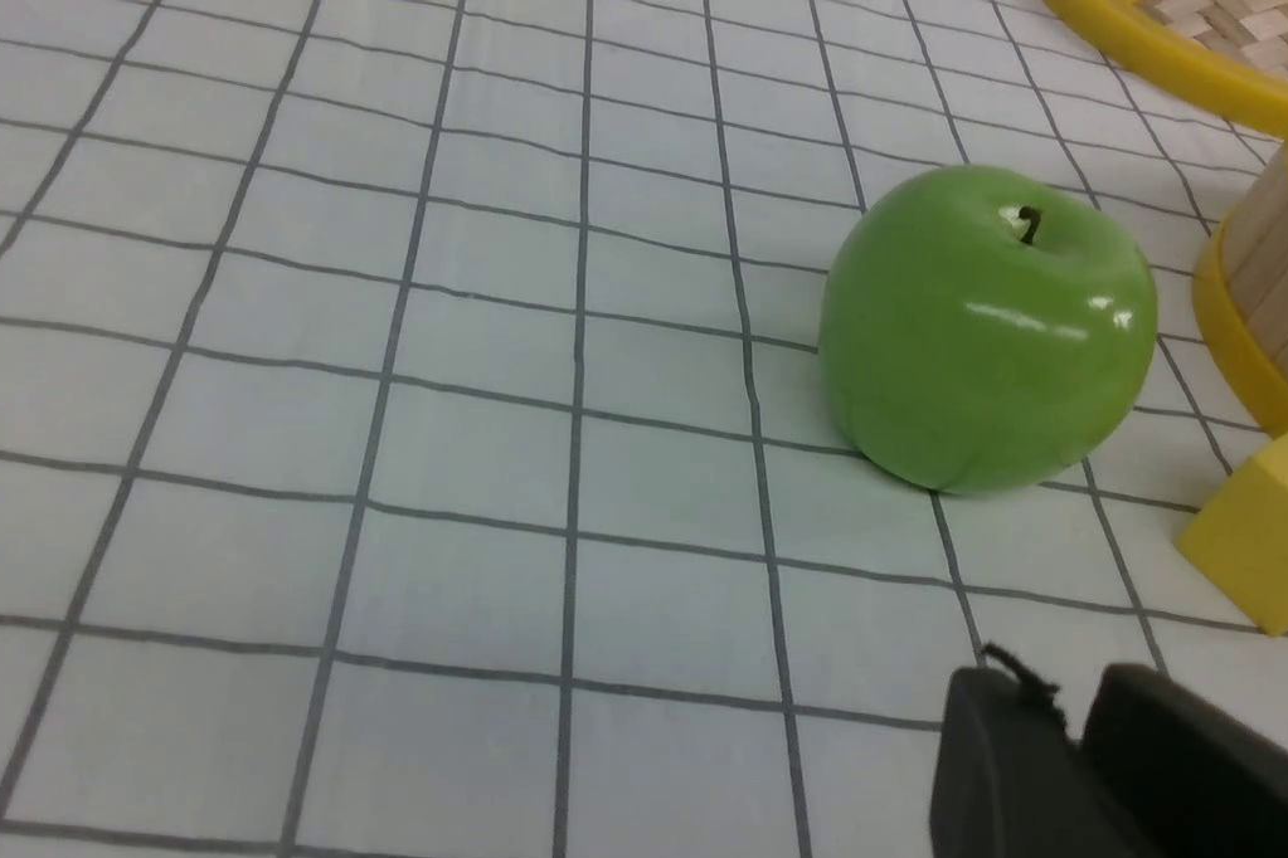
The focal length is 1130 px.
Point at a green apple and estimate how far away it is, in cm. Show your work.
Position in the image: (992, 297)
Edge pixels: (830, 275), (1135, 395)
Size in the image = √((1135 - 830)² + (395 - 275)²) = 328 px
True size ≈ 7.7 cm
Distance from the camera = focal length · true size / size in the image = 1130 · 7.7 / 328 = 26.5 cm
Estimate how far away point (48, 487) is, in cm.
23.8
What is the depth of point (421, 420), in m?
0.274
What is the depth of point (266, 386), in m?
0.270
